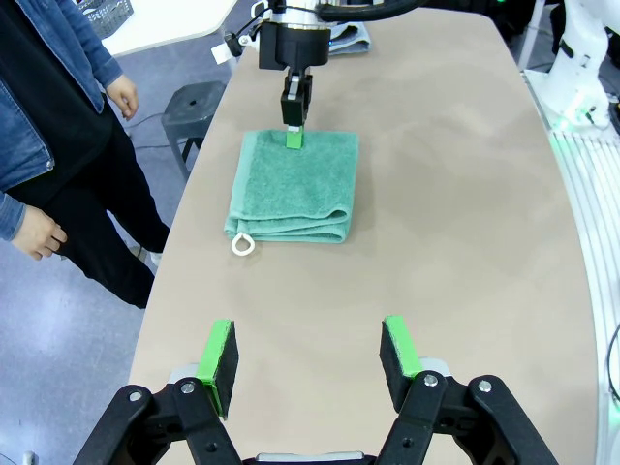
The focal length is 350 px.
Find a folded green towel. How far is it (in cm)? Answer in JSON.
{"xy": [295, 185], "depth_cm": 47.7}
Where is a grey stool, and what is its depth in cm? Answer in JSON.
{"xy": [199, 102], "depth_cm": 136.9}
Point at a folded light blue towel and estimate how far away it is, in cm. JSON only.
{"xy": [349, 37], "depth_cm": 62.9}
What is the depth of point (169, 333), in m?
0.41
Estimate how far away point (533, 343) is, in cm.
34.9
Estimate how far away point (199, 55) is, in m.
2.35
